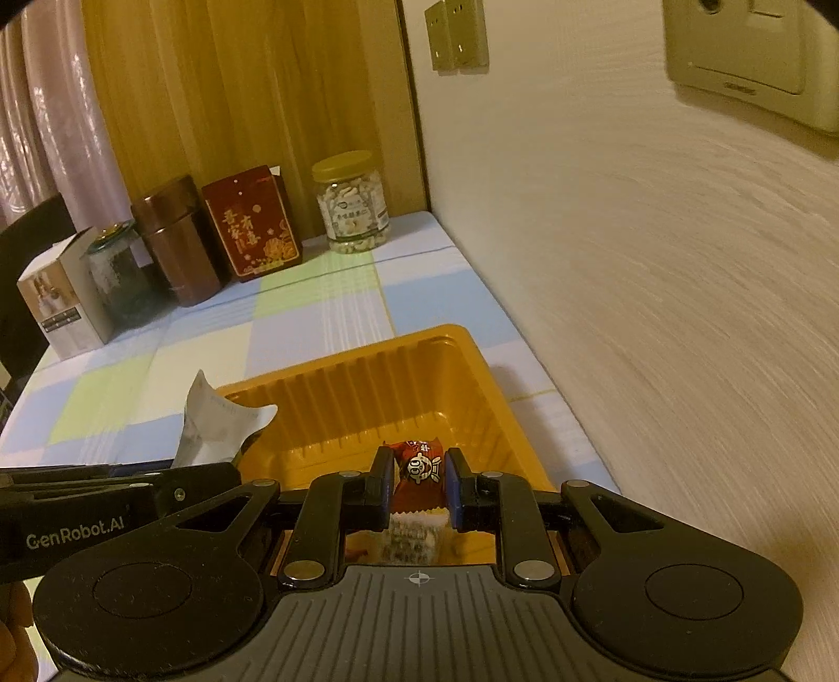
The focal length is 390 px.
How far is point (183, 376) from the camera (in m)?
0.42
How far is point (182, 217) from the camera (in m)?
0.47
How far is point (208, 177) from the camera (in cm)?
51.6
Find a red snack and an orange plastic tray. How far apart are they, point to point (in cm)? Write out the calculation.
Red snack: at (420, 491), depth ≈ 12.9 cm
Orange plastic tray: at (426, 384), depth ≈ 31.1 cm
Gap in the image plane ≈ 2.8 cm
Depth gap = 31.1 - 12.9 = 18.2 cm
Straight-line distance = √(gap in the image plane² + depth gap²) = √(2.8² + 18.2²) = 18.4 cm
